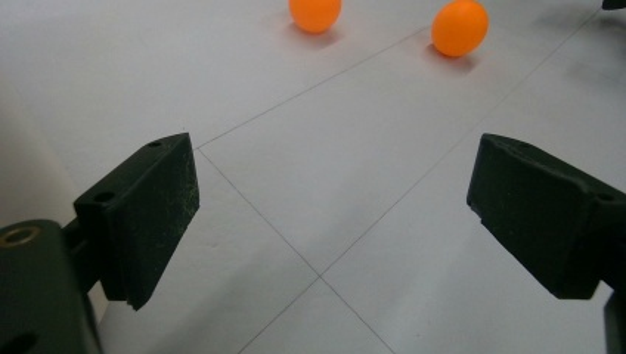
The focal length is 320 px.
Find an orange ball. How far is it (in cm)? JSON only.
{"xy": [461, 19], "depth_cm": 23.0}
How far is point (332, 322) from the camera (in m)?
0.13
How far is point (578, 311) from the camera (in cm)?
14.1
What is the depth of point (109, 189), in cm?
6.6
